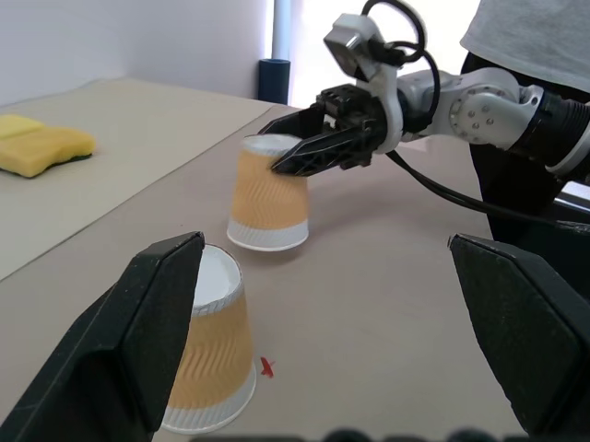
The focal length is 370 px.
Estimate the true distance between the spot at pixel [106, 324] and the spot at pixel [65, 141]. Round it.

The distance separating the spot at pixel [106, 324] and the spot at pixel [65, 141] is roughly 49 cm.

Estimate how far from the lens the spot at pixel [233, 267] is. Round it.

The scene depth at the spot at pixel [233, 267] is 19 cm.

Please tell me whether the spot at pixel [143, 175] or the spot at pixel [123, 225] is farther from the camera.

Of the spot at pixel [143, 175] and the spot at pixel [123, 225], the one farther from the camera is the spot at pixel [143, 175].

